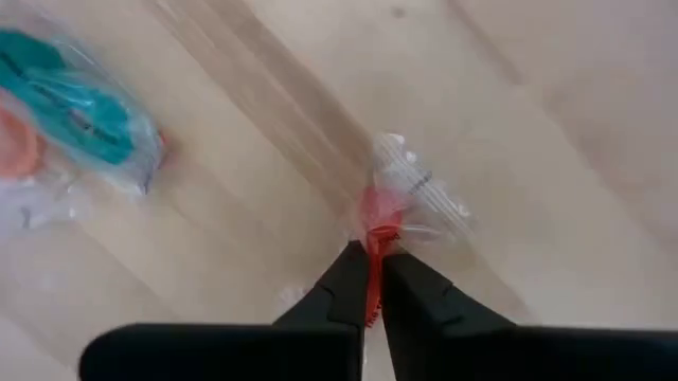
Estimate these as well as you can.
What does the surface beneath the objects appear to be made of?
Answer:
The surface appears to be made of light-coloured wood or a wood-effect laminate.
How far is point 422,323 to the red twist-wrapped candy at pixel 384,216 in inches? A rough figure will do. Just the number.
Answer:
2
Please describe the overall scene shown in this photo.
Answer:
A black two-fingered gripper is closing on a small item with a red part and a clear wrapper, above a pale, wood-grained surface. At the left edge lie clear plastic packages containing teal and orange objects. The image is somewhat blurred.
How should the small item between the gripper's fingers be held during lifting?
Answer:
It should be held with a gentle, steady pinch so that the thin wrapper does not tear or slip.
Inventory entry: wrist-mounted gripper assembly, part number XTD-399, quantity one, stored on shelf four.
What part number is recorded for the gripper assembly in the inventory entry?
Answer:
XTD-399
